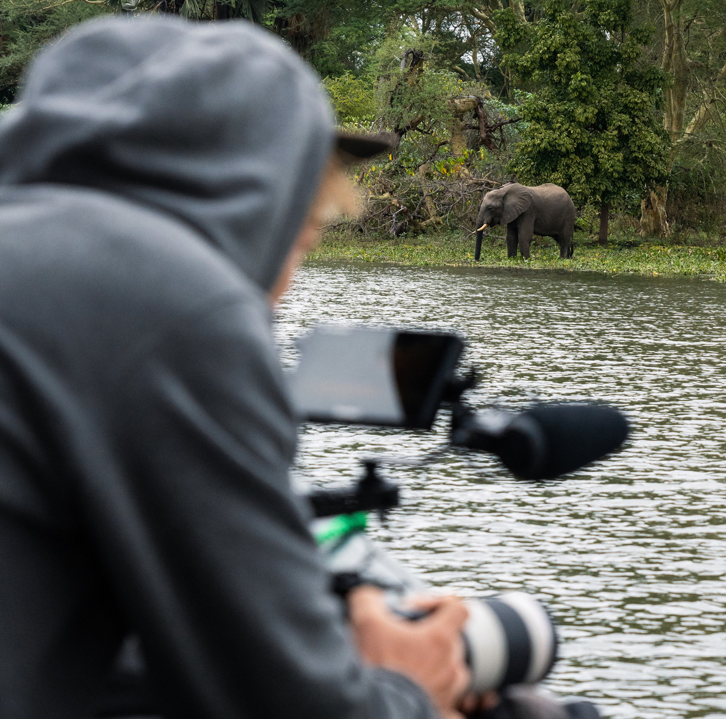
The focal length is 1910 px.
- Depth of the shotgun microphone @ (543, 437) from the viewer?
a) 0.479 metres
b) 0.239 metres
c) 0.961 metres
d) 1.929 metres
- d) 1.929 metres
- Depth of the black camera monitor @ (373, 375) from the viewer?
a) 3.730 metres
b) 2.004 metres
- b) 2.004 metres
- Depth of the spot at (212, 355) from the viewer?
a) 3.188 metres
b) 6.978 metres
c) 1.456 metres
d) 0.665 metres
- c) 1.456 metres
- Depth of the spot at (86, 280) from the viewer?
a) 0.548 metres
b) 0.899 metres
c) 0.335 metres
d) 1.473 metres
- d) 1.473 metres
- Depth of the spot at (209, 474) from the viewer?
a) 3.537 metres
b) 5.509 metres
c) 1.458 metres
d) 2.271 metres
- c) 1.458 metres
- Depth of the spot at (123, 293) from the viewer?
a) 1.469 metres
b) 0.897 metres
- a) 1.469 metres
